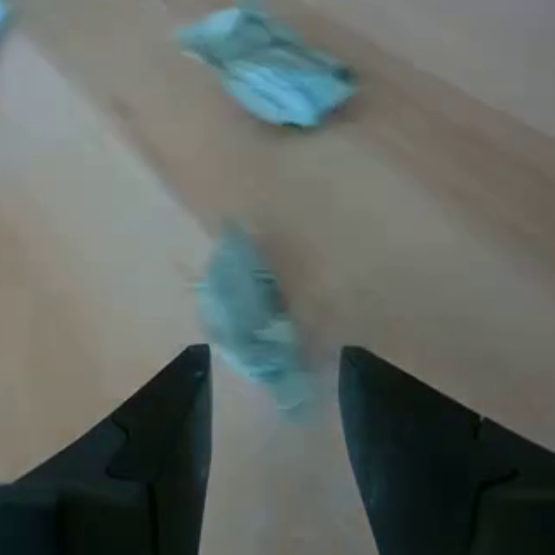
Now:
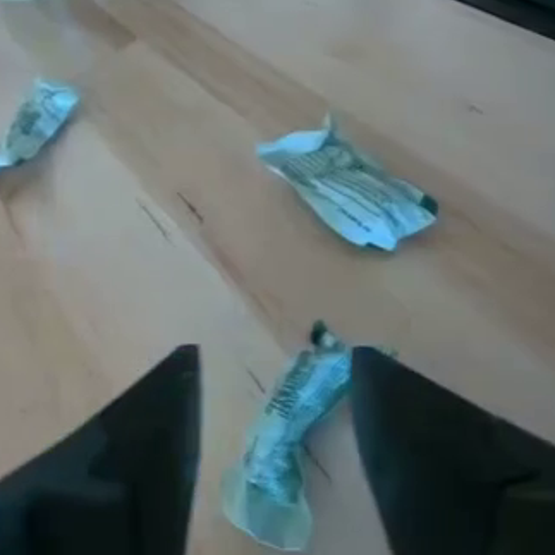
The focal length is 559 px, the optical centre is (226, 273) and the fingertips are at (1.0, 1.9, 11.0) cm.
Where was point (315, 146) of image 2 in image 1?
[231, 27]
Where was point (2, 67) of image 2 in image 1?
out of view
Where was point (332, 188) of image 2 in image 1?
[247, 69]
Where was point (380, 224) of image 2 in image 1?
[296, 100]
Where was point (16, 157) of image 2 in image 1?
out of view
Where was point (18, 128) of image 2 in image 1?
out of view
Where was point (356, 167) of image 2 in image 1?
[271, 44]
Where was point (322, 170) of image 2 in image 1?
[238, 52]
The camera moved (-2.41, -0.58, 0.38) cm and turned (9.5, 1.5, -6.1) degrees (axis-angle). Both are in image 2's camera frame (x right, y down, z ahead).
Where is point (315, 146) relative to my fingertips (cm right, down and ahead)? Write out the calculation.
Match in image 1: (231, 27)
Lens distortion: small
Without the rotation = (231, 27) rotated by (-9.5, -1.5, 6.1) degrees = (236, 132)
Disparity in x = 236 - 315 = -79 px
Pixels from centre = 236 - 226 = 10 px
Depth = (focal length * move right - pixels from centre * move ahead) / disparity = (559 * (-2.41) - 10 * 0.38) / (-79) = (-1347.19 - 3.8) / (-79) = -1350.99 / (-79) = 17.1 cm
Right of the camera = (x - centre x) * depth / focal length = (315 - 226) * 17.1 / 559 = 2.7 cm
Down from the camera = (y - centre y) * depth / focal length = (146 - 273) * 17.1 / 559 = -3.9 cm
Offset = (right, down, depth) - fingertips = (2.7, -3.9, 17.1) - (1.0, 1.9, 11.0) = (1.7, -5.8, 6.1) cm
Is that point where the fingertips would close? no
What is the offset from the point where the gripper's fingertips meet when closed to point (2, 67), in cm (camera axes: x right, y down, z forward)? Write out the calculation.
Match in image 1: out of view, so can't triangulate
Depth ≈ 26.9 cm
Right of the camera = (x - centre x) * depth / focal length = (2 - 226) * 26.9 / 559 = -10.8 cm
Down from the camera = (y - centre y) * depth / focal length = (67 - 273) * 26.9 / 559 = -9.9 cm
Offset = (right, down, depth) - fingertips = (-10.8, -9.9, 26.9) - (1.0, 1.9, 11.0) = (-11.8, -11.8, 15.9) cm
Is that point where the fingertips would close? no
